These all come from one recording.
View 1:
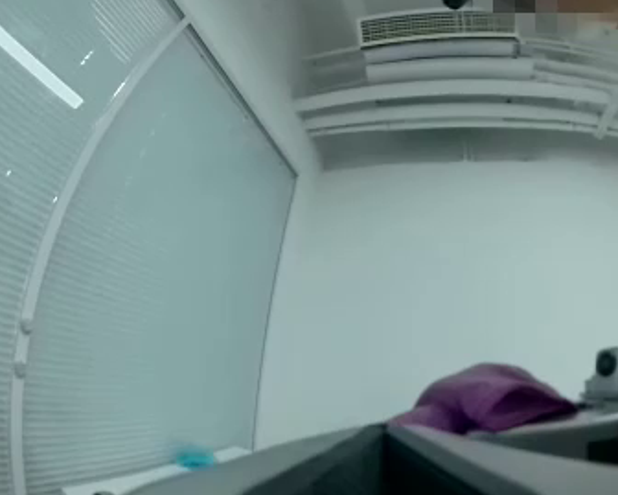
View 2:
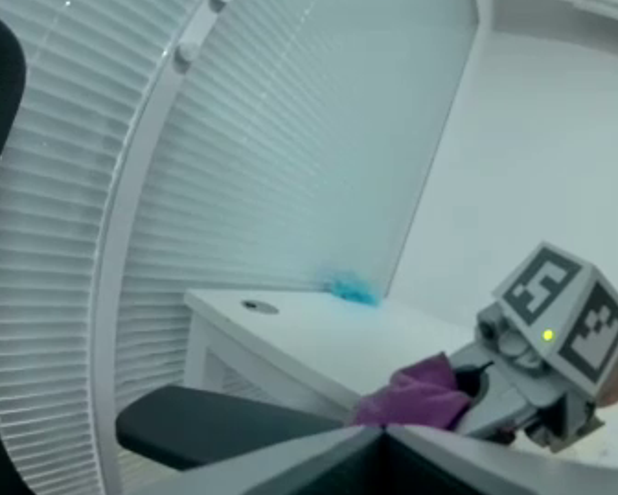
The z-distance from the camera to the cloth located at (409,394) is 169 millimetres.
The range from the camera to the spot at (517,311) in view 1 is 1148 millimetres.
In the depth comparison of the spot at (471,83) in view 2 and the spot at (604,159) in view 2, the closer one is the spot at (604,159) in view 2.
